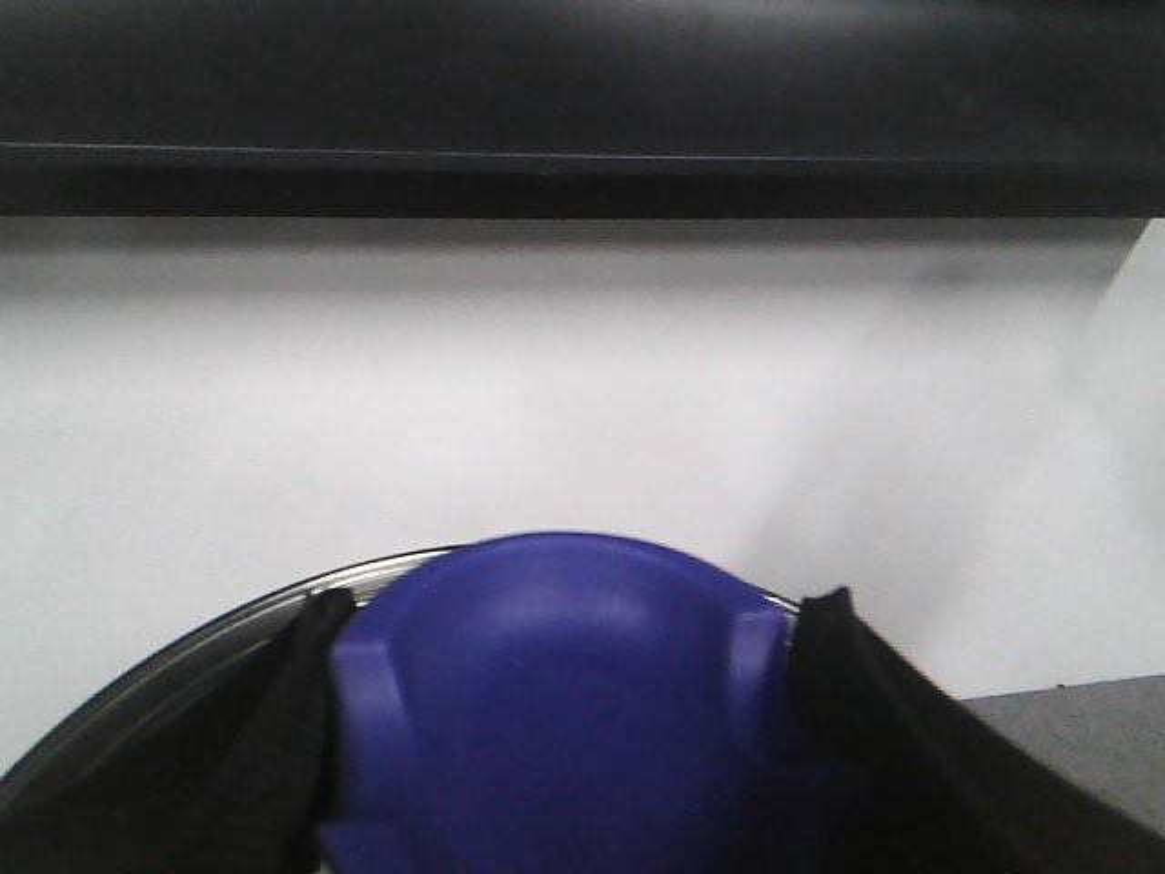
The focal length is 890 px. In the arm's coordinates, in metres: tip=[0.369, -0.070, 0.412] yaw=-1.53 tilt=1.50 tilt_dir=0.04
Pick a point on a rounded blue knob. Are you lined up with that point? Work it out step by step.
Rounded blue knob: at (567, 712)
Spot straight below the gripper: (580, 656)
Error right in the picture ~ -0.001 m
Error up in the picture ~ -0.008 m
Picture right, in the arm's axes = (cos(yaw), sin(yaw)) = (cos(-1.53), sin(-1.53)) = (0.041, -0.999)
Picture up, in the arm's axes = (-sin(yaw), cos(yaw)) = (0.999, 0.041)
Move = error right * picture right + error up * picture up = -0.001 * (0.041, -0.999) + (-0.008) * (0.999, 0.041) = (-0.008, 0.001) m
Goal = tip + move = (0.369, -0.070) + (-0.008, 0.001) = (0.361, -0.069) m
Length of the move = sqrt((-0.008)**2 + 0.001**2) = 0.008 m
Lined up (within 0.02 m)? 0.008 < 0.02, so yes
